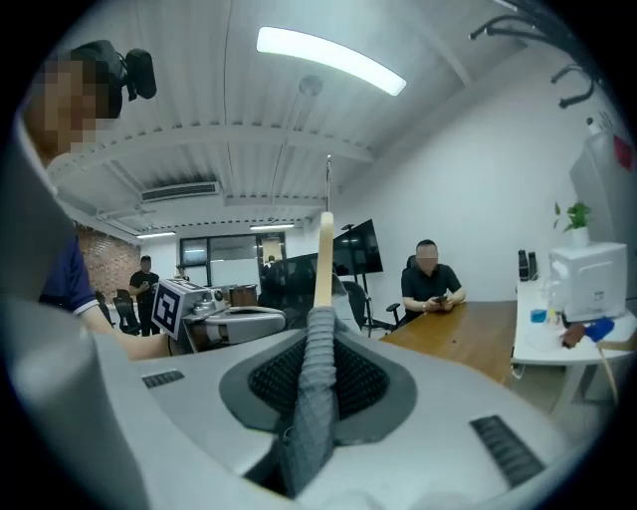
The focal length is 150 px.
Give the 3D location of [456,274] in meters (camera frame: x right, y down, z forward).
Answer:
(1.357, 0.204, 1.205)

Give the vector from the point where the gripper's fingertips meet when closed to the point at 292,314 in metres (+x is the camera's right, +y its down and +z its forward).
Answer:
(-0.120, 0.207, 0.509)

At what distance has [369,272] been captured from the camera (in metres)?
1.950

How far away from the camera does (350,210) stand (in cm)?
275.1

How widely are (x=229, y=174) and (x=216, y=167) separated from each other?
259mm

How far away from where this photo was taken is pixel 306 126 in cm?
148.0

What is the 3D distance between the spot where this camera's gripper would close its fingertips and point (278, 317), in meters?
0.087

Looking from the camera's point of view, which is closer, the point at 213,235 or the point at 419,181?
the point at 419,181

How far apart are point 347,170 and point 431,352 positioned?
2.806 meters

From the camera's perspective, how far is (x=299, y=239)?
427.5 centimetres

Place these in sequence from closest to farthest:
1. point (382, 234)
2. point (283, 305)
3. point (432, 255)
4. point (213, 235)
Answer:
point (283, 305) → point (432, 255) → point (382, 234) → point (213, 235)

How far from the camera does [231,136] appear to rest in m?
1.234

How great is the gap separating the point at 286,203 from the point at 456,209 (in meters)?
3.022

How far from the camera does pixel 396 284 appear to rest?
76.85 inches

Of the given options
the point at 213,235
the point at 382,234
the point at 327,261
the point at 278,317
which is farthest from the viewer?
the point at 213,235

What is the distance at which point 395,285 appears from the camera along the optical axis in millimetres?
1971

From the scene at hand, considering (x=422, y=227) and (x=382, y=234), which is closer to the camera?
(x=422, y=227)

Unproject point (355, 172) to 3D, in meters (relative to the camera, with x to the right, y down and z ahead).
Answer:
(0.616, -1.468, 2.476)

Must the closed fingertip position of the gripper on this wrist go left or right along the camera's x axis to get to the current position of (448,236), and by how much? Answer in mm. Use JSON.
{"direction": "right", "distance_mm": 1303}

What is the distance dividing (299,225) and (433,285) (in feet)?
12.404

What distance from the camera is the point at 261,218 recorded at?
12.680 feet

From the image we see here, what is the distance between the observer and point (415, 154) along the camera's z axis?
143.3 centimetres

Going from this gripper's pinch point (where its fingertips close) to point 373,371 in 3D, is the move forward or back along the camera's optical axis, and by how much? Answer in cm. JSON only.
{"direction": "back", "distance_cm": 4.1}

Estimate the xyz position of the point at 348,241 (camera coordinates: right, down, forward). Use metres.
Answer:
(0.420, -0.195, 2.284)

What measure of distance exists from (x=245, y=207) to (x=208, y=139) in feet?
6.744

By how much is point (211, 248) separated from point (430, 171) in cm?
462.3

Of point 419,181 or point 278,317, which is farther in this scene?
point 419,181
